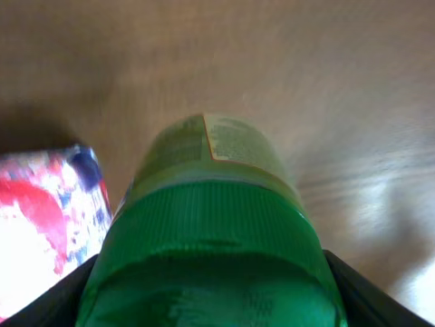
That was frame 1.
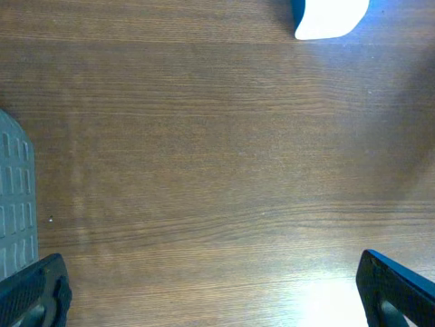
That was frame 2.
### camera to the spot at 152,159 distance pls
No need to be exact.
Estimated at 39 cm.

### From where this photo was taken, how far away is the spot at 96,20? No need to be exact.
39 cm from the camera.

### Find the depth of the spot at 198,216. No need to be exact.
39 cm, roughly.

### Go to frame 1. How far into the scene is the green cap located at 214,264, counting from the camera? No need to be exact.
Maybe 7 cm.

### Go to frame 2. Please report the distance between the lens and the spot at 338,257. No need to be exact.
About 42 cm.

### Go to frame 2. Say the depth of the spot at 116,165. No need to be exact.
Around 38 cm.

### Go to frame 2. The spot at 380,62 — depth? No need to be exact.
Looks like 45 cm.

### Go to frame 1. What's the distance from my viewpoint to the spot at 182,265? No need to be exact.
Maybe 6 cm.

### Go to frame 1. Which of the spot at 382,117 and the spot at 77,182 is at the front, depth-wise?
The nearer one is the spot at 77,182.

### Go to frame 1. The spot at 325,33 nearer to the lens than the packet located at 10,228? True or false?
false

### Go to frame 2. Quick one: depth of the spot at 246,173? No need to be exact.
Approximately 41 cm.

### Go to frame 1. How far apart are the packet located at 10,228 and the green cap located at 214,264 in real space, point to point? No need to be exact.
I get 19 cm.

